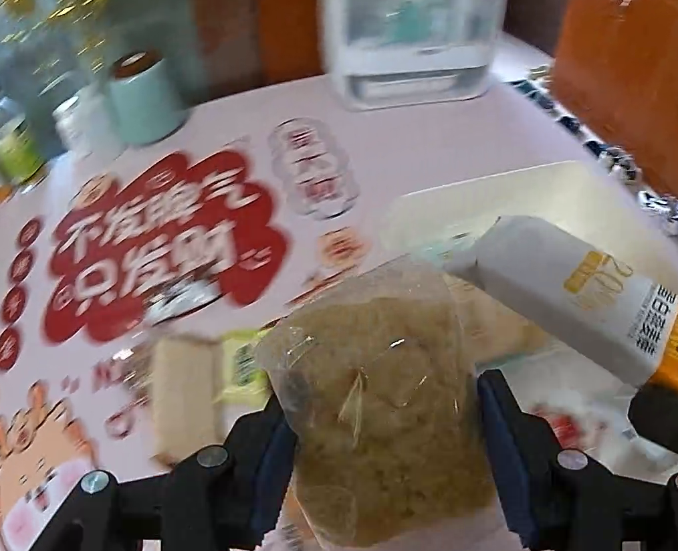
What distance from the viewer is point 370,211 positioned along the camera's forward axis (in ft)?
1.510

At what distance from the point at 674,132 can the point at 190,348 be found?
6.324ft

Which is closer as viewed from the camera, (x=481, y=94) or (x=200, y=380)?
(x=200, y=380)

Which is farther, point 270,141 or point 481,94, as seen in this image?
point 481,94

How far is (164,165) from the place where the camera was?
54.4 cm

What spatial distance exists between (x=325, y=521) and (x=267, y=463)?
3.3 centimetres

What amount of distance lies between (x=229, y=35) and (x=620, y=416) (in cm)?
76.6

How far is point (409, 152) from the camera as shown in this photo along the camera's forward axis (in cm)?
52.2

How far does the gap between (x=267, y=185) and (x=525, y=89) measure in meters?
2.045

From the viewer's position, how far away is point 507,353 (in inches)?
12.70

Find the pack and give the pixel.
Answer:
[610,318]

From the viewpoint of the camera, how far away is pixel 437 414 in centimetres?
9.9

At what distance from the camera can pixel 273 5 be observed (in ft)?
1.870

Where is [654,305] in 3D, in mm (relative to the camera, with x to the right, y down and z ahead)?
(92, 9, 95)

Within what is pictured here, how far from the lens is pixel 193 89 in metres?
0.671

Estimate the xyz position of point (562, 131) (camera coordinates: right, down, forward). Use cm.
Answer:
(34.6, -23.0, 54.9)

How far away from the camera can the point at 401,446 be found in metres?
0.097

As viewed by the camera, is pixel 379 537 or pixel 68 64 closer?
pixel 379 537
